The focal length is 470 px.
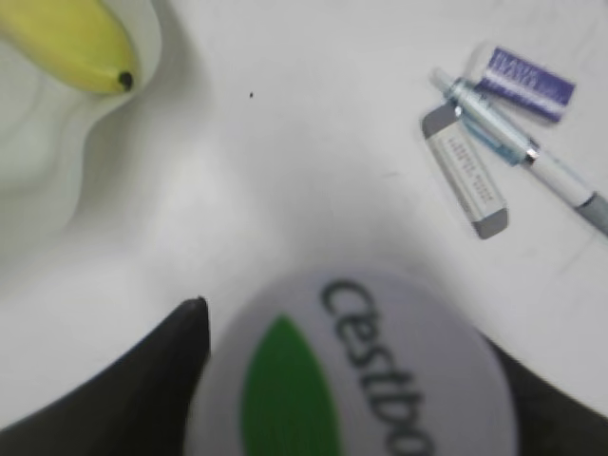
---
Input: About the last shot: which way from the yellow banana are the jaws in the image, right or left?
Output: right
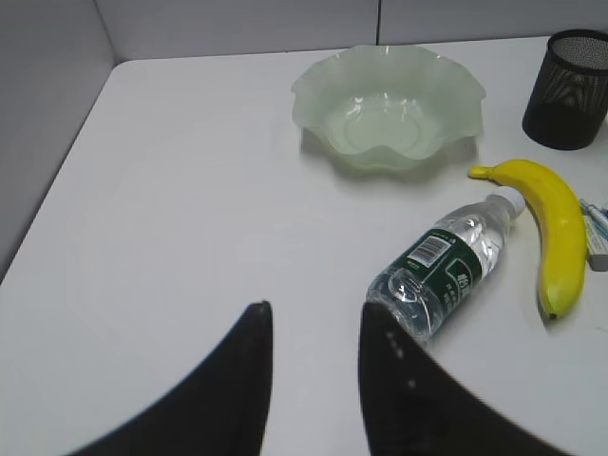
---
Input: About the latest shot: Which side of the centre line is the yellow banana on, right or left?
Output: right
